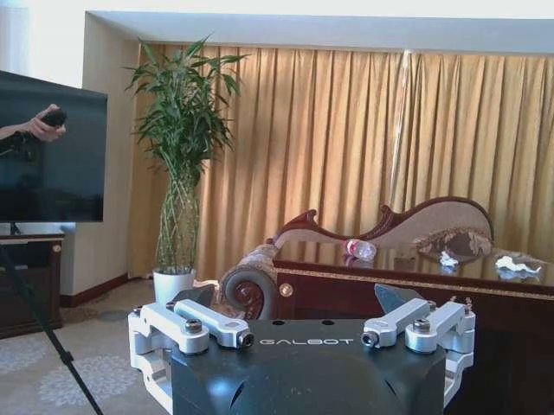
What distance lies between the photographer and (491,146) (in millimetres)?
2996

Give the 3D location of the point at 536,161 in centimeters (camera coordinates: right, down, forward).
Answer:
(227.0, -44.4, 296.9)

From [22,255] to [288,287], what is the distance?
6.149ft

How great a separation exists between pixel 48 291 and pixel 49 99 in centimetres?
123.3

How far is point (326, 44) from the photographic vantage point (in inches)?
112.54

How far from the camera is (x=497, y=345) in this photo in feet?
3.47

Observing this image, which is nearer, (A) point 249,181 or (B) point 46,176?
(B) point 46,176

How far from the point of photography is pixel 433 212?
254.7cm

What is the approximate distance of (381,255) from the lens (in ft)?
4.16

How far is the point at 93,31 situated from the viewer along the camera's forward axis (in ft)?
8.59

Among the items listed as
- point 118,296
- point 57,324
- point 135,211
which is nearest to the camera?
point 57,324

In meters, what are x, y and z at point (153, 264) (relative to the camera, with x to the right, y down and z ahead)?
(-1.256, 0.530, 3.435)

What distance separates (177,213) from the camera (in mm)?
2600

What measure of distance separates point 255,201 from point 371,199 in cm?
107.5

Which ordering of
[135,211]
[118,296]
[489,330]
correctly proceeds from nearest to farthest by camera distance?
[489,330] < [118,296] < [135,211]

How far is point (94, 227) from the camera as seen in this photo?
9.324ft

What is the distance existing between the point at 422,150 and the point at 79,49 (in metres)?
2.92

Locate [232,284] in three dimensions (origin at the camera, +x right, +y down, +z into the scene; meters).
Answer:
(-0.244, 0.391, 1.821)

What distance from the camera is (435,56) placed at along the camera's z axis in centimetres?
303.3

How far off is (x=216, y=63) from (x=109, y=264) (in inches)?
78.16

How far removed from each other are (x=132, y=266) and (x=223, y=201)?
1.14 meters

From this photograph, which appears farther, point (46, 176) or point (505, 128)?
point (505, 128)
